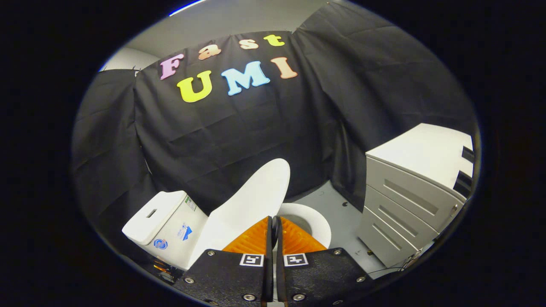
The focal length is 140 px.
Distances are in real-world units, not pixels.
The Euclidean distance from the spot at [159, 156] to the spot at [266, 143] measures 37.1 inches.
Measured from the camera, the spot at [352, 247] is 20.6 inches away.
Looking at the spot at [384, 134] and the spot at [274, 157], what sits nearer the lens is the spot at [384, 134].
